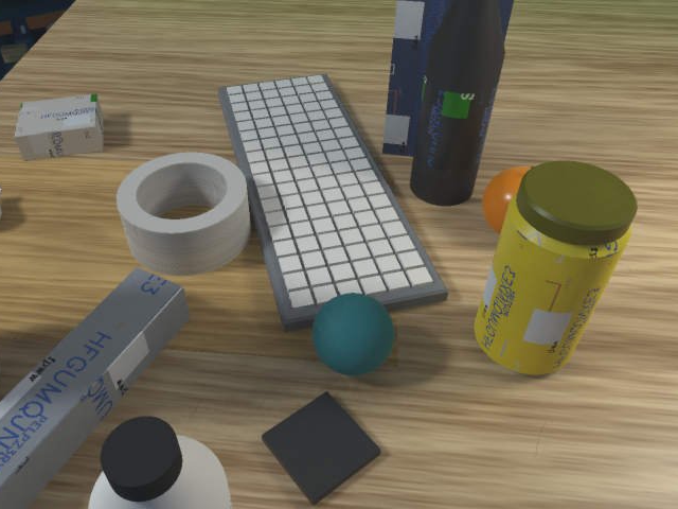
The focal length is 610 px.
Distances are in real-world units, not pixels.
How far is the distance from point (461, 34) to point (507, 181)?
0.404 feet

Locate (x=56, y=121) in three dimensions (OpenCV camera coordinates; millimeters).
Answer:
(-287, -136, 599)

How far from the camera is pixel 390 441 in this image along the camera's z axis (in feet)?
1.295

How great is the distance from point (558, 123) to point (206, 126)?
383 millimetres

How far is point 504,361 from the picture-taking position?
42.9 centimetres

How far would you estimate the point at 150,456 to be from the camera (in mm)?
231

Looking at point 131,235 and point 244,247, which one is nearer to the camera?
point 131,235

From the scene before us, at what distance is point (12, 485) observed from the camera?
333 millimetres

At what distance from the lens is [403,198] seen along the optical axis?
0.573 meters

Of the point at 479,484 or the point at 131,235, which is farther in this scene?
the point at 131,235

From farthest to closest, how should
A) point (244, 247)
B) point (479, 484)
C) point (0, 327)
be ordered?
point (244, 247)
point (0, 327)
point (479, 484)

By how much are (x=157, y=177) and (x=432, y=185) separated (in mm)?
246

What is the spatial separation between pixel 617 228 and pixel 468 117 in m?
0.193

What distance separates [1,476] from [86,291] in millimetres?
177

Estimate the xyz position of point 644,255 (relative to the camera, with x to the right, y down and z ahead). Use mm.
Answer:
(256, 0, 528)

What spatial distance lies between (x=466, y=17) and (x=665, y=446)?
1.064ft

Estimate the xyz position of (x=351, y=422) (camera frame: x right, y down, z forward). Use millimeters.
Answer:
(8, 109, 395)

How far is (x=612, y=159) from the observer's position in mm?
626

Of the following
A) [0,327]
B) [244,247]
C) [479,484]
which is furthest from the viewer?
[244,247]

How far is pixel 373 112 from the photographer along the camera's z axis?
26.80 inches

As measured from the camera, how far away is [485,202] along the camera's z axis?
20.45 inches

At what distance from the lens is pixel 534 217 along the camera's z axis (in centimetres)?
35.3
